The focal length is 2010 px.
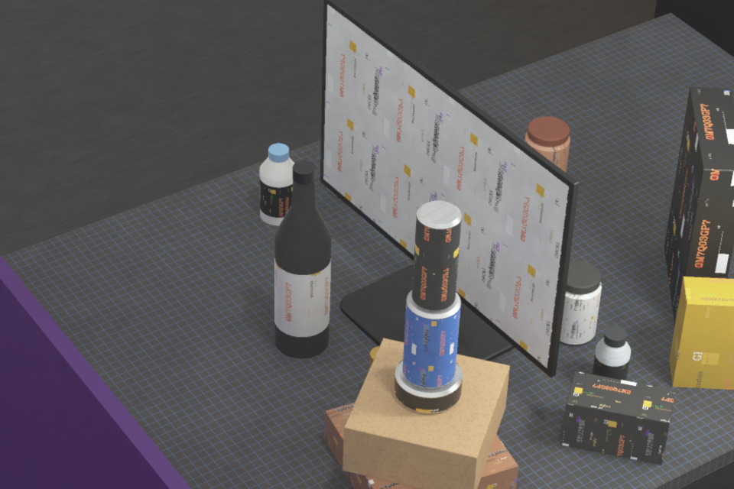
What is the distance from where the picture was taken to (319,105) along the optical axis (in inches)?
173.60

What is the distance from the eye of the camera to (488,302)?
2672 millimetres

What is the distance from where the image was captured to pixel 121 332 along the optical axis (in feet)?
9.190

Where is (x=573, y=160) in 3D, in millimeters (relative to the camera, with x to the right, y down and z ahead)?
(324, -132, 3150)

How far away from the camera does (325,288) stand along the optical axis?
2.713m

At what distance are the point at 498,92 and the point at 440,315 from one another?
0.943 metres

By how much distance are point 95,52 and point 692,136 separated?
2093mm

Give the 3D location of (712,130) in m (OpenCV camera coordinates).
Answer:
(0.469, -0.155, 2.724)

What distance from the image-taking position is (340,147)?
9.326 feet

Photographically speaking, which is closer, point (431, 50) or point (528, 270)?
point (528, 270)

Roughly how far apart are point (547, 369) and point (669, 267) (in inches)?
15.47

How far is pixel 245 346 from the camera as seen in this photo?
2787 millimetres

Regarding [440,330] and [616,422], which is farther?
[616,422]

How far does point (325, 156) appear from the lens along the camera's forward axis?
9.475ft

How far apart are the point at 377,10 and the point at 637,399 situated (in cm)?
225.8

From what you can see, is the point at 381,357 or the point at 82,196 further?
the point at 82,196

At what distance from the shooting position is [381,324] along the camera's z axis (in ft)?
9.242
